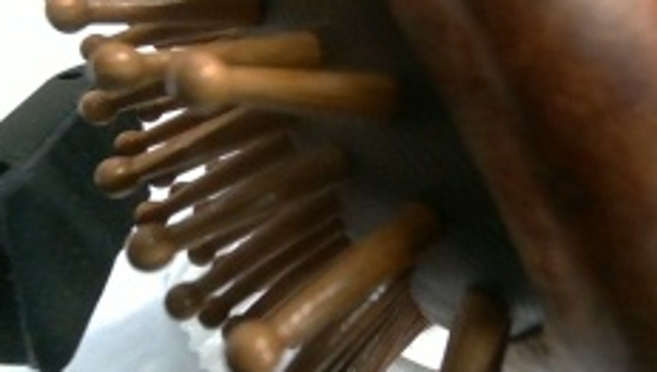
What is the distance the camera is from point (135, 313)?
196 millimetres

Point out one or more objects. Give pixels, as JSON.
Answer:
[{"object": "hairbrush", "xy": [538, 95]}]

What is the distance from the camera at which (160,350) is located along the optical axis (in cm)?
19.5

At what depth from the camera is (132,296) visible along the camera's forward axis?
198 mm

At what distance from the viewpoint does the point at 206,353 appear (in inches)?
7.45
